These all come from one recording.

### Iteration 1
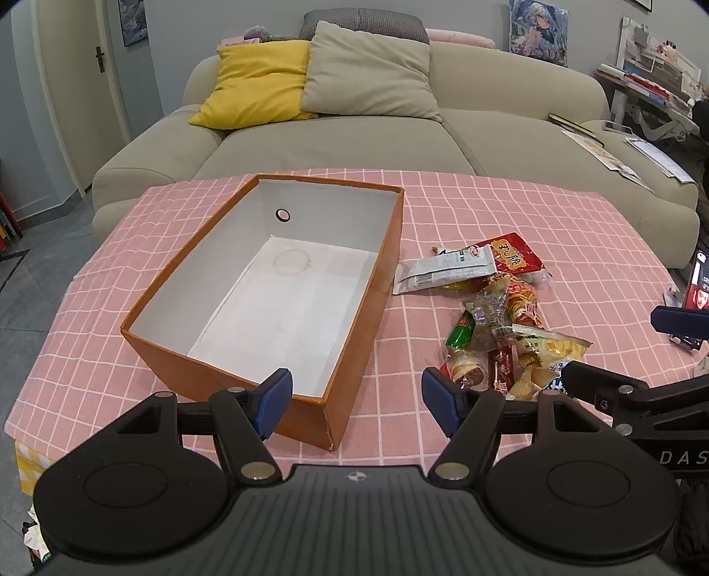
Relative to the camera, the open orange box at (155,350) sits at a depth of 24.8 cm.
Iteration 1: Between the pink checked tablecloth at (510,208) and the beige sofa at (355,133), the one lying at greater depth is the beige sofa.

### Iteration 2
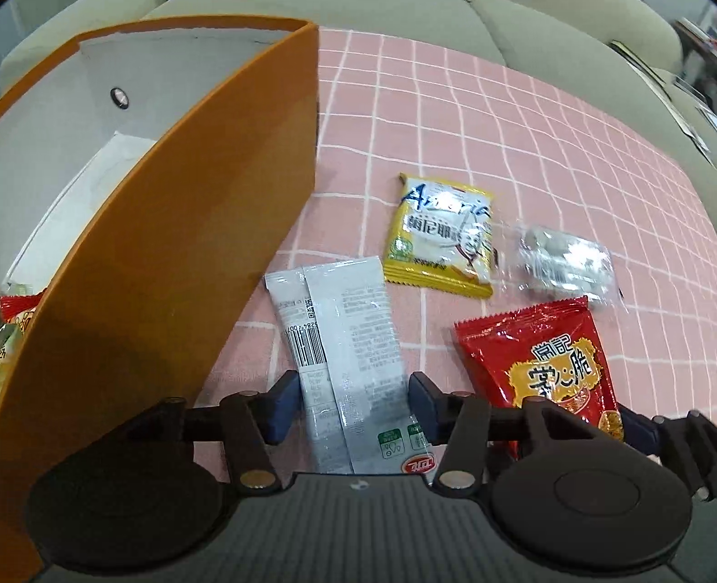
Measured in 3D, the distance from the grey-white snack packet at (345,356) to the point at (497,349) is 7.8 cm.
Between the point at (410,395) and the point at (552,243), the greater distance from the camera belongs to the point at (552,243).

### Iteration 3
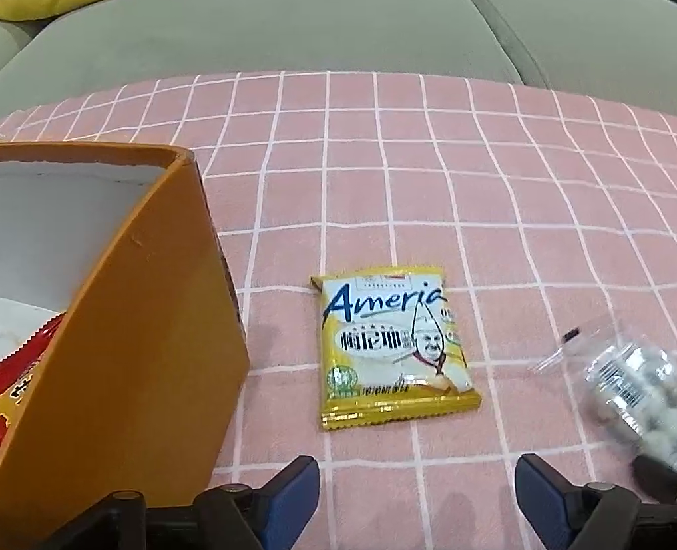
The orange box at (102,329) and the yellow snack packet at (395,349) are 13.4 cm apart.
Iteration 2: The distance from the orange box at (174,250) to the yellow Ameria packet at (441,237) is 14.7 cm.

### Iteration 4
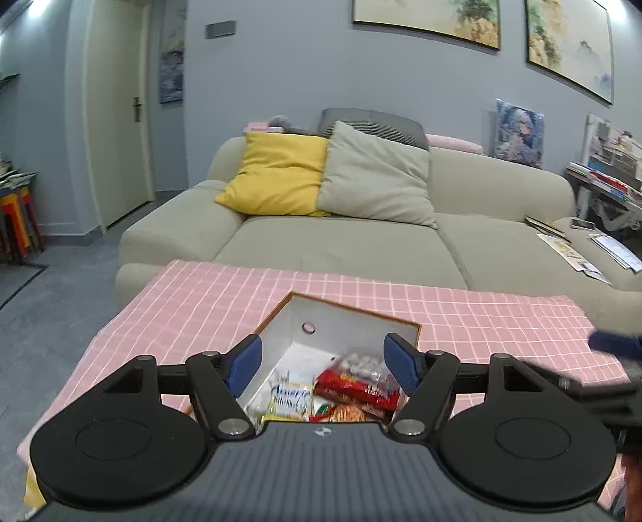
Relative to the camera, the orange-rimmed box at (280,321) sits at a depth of 45.8 cm.
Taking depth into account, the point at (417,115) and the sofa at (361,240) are 85.0 cm apart.
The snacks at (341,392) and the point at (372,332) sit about 10.3 cm from each other.
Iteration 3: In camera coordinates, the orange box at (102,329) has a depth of 11.1 cm.
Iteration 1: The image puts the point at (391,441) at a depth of 29.6 cm.
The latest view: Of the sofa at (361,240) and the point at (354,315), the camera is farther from the sofa at (361,240).
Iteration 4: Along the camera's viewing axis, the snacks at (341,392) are 41.2 cm out.
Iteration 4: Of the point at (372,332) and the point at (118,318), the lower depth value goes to the point at (372,332).
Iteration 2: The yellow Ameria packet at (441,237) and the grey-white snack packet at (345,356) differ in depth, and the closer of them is the grey-white snack packet.
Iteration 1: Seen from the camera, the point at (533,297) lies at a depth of 36.3 cm.
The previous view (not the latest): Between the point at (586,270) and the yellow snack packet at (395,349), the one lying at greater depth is the point at (586,270).
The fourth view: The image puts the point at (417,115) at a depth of 128.9 cm.
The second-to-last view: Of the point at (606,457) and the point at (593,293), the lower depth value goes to the point at (606,457).
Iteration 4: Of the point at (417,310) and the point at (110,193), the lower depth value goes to the point at (417,310).
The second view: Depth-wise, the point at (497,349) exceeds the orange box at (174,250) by 6.5 cm.
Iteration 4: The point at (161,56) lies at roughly 186.8 cm from the camera.
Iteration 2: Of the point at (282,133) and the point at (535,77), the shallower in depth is the point at (282,133).
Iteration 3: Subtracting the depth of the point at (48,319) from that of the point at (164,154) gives -10.2 cm.
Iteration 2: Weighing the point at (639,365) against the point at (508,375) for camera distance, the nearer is the point at (508,375).
